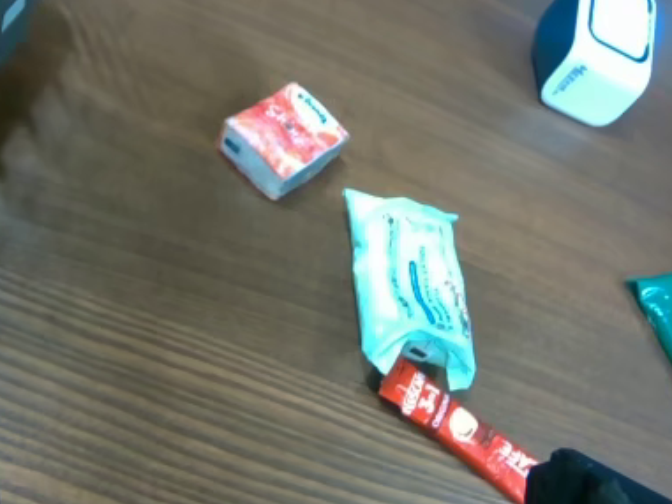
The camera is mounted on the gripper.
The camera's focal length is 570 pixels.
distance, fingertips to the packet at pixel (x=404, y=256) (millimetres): 257
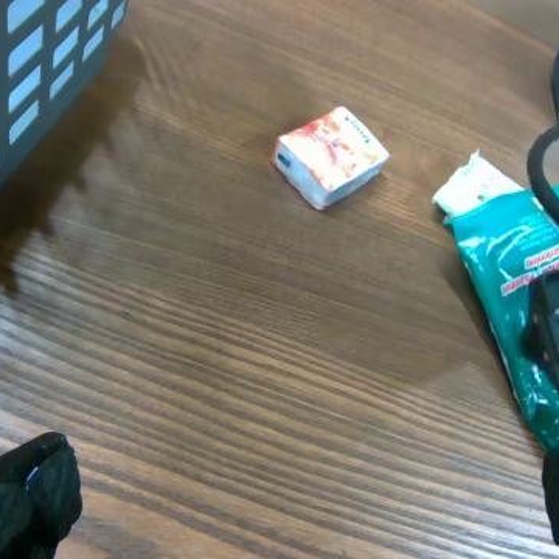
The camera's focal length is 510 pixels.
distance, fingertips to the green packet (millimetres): 304
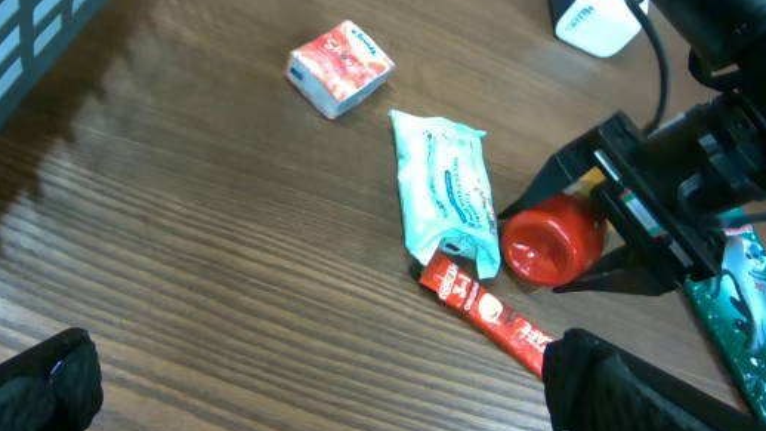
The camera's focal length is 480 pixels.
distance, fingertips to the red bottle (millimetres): 270
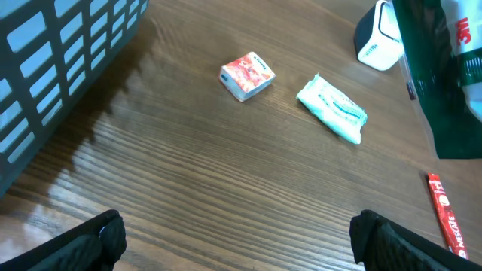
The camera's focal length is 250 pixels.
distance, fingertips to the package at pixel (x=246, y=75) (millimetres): 283
